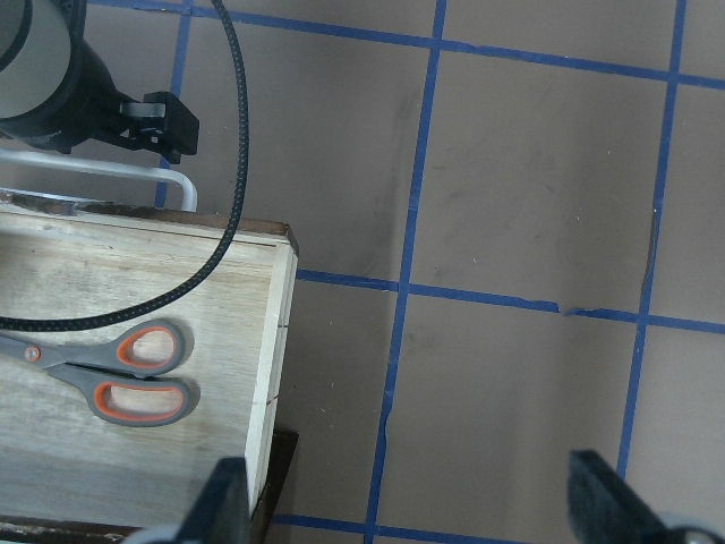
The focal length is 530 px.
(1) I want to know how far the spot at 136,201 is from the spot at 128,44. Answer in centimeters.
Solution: 15
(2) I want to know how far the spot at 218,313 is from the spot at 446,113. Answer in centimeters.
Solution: 29
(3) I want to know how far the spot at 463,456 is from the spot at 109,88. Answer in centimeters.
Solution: 43
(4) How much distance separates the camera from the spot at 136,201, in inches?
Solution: 20
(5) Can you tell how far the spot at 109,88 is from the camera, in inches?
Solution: 13
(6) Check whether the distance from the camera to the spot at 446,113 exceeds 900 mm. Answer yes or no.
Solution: No
